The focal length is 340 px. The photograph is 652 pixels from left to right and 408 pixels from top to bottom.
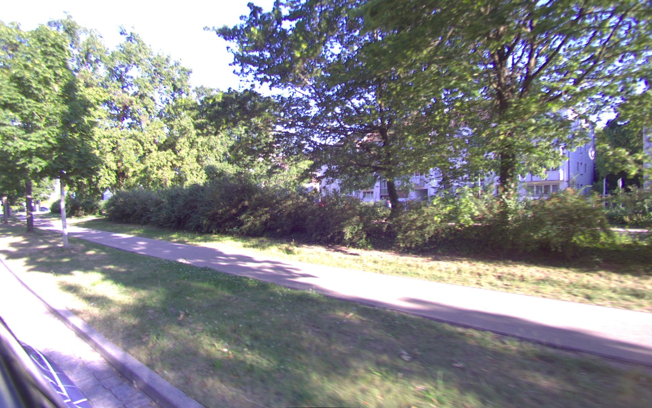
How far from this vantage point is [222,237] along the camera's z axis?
469 inches

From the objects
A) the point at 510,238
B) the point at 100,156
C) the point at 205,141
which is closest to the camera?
the point at 510,238

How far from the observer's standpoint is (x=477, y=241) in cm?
794

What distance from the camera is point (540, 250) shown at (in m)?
6.91

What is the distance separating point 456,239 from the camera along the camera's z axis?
27.2 ft

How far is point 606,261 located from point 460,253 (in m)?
2.41

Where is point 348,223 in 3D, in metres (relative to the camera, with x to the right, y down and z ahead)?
(0.75, 0.55, 9.32)

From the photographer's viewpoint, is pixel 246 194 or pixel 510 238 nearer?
pixel 510 238

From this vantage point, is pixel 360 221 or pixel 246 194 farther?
pixel 246 194

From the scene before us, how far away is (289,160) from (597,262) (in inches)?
379

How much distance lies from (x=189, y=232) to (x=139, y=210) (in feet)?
30.5

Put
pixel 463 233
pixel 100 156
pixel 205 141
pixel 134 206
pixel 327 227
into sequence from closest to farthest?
pixel 463 233 < pixel 327 227 < pixel 100 156 < pixel 134 206 < pixel 205 141

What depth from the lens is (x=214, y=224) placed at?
13949mm

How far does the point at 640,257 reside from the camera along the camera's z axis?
235 inches

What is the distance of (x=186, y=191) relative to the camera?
15.7 m

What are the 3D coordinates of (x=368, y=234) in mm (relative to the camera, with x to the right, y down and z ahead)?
(1340, 872, 9586)

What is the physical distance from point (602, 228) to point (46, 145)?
1520 centimetres

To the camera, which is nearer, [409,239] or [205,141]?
[409,239]

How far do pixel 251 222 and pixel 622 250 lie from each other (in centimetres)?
1020

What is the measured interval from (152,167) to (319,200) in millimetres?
20869

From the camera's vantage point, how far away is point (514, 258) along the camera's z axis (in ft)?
21.3

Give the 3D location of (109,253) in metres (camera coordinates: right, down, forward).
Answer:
(-5.71, 1.32, 9.13)

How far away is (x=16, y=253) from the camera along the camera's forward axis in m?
9.68
